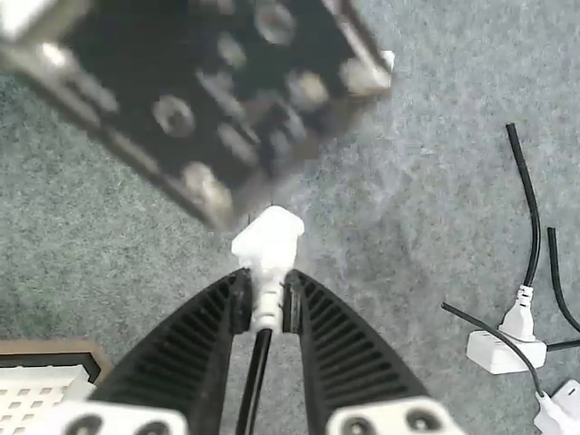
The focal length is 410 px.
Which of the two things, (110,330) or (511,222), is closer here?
(110,330)

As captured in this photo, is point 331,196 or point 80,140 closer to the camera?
point 80,140

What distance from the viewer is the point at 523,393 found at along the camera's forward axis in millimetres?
332

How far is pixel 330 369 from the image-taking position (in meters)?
0.090

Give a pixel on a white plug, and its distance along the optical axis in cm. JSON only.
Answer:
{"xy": [267, 238], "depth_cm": 13.3}

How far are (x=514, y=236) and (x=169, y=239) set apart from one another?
24.6 cm

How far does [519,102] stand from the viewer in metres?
0.291

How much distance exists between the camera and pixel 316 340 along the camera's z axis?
101 millimetres

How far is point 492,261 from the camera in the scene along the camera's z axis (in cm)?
30.4

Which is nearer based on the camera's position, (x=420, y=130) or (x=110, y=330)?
(x=110, y=330)

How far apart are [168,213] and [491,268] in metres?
0.233

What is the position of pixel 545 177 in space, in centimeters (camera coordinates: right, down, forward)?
(18.3, -3.0, 30.6)

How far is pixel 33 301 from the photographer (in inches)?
8.95

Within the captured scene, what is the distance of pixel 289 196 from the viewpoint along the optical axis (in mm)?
256

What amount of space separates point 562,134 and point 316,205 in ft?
0.646

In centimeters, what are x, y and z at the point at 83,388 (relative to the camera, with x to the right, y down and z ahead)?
(-11.7, 9.2, 22.2)

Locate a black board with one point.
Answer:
[199, 100]

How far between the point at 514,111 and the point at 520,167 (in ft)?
0.132

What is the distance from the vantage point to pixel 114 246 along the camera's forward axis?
9.21 inches
